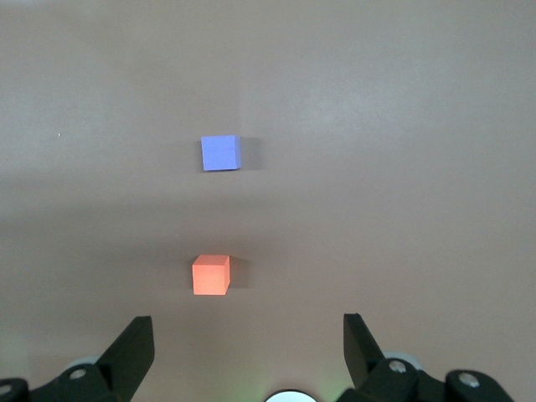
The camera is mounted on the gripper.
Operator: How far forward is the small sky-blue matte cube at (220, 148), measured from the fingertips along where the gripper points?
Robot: 426 mm
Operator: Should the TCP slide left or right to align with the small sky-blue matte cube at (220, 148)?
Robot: Left
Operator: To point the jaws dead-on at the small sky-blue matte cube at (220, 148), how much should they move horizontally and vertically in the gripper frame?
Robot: Left: 73 mm, up: 106 mm
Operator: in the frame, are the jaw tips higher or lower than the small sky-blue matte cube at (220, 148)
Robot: Lower
